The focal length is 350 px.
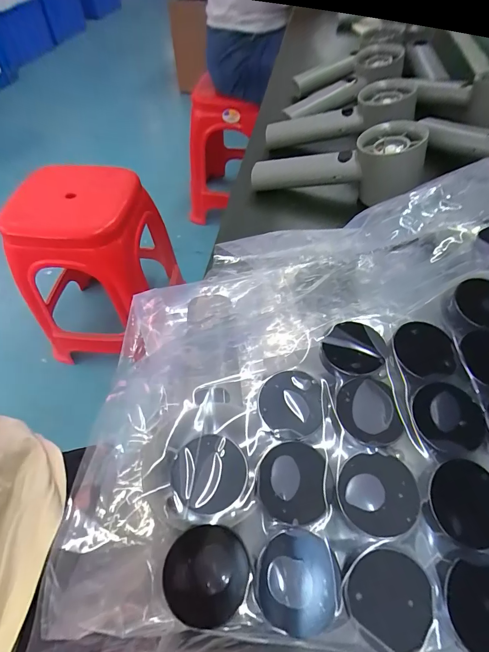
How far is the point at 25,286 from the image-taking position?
0.870m

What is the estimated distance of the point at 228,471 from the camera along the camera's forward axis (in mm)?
136

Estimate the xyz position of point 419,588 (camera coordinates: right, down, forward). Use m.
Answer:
(0.059, 0.089, 0.118)

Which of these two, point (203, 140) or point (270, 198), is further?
point (203, 140)

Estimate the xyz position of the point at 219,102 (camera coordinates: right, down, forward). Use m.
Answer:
(-0.078, -0.712, 1.106)

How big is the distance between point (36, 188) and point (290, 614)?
1010mm

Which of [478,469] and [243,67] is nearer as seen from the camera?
[478,469]

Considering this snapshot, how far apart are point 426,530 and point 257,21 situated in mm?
1572

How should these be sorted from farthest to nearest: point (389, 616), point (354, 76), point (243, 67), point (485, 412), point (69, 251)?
point (243, 67)
point (69, 251)
point (354, 76)
point (485, 412)
point (389, 616)

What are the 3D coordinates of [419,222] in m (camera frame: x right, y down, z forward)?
(0.121, -0.072, 0.241)

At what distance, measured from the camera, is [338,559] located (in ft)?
0.402

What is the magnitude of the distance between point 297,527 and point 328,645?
0.112ft

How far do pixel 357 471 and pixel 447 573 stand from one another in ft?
0.137

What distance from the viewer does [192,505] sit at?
12.8 centimetres

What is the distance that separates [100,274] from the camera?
0.824m

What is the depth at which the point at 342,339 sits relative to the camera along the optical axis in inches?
6.68

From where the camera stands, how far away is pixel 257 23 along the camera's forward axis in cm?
121.4

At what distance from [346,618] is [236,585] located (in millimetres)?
37

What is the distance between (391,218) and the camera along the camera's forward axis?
243 mm

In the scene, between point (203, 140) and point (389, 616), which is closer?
point (389, 616)

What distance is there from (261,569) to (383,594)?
0.042 meters

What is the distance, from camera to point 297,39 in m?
0.635

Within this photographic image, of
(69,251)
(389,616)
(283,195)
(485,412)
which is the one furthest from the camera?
(69,251)
